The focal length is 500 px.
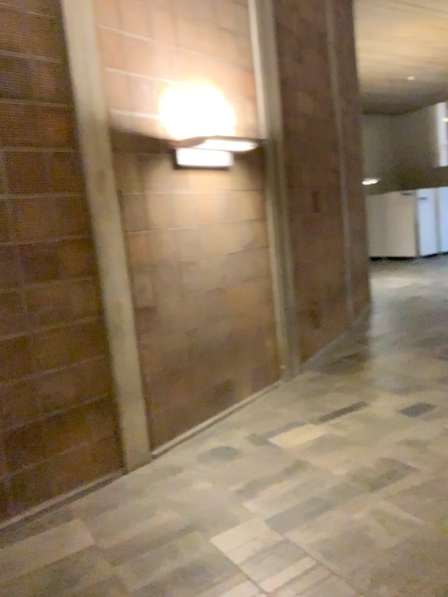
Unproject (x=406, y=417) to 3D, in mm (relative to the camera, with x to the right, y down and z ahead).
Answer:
(1337, 892, 3713)

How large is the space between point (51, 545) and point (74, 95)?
2507 millimetres

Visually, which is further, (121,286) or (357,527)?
(121,286)

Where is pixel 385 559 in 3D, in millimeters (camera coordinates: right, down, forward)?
(713, 1172, 2240)

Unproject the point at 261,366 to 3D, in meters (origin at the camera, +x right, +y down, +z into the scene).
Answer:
(0.33, 0.63, 4.53)

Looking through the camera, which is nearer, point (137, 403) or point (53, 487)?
point (53, 487)

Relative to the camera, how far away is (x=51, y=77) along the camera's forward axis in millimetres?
2877

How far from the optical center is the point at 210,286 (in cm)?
397

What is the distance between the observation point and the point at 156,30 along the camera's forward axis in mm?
3477

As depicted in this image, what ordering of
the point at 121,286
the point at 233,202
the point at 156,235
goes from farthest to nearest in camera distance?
the point at 233,202 → the point at 156,235 → the point at 121,286

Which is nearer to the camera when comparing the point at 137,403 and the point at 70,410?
the point at 70,410

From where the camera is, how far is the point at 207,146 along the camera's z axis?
3648mm

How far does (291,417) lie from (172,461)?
3.39 feet

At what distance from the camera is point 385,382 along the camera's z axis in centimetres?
447

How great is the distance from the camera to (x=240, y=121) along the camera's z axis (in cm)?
430

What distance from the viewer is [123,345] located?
3271 millimetres

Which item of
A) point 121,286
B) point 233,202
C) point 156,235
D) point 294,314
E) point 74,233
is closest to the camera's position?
point 74,233

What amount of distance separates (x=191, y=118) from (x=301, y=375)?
2560 millimetres

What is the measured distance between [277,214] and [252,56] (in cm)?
138

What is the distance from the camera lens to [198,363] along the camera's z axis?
153 inches

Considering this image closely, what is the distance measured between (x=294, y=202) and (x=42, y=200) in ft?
8.84

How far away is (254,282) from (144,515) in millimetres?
2233

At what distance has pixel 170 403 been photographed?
3.65 metres
